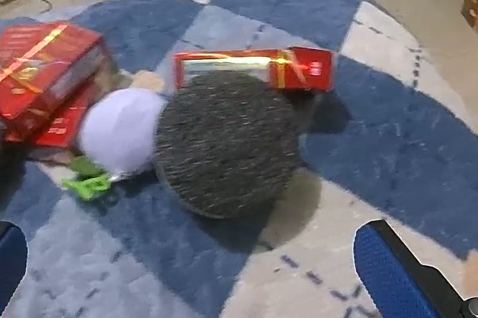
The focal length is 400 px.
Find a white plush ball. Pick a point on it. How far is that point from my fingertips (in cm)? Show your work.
Where the fingertips would meet: at (195, 218), depth ≈ 12.9 cm
White plush ball: at (119, 127), depth ≈ 24.9 cm
Ahead = object depth - fingertip depth = 24.9 - 12.9 = 12.0 cm
Right of the fingertips ≈ -4.7 cm
Down from the fingertips ≈ -2.5 cm
Distance = √(ahead² + right² + down²) = √(12.0² + (-4.7)² + (-2.5)²) = 13.1 cm
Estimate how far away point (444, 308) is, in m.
0.063
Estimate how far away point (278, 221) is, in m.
0.222
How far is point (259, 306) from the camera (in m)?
0.191
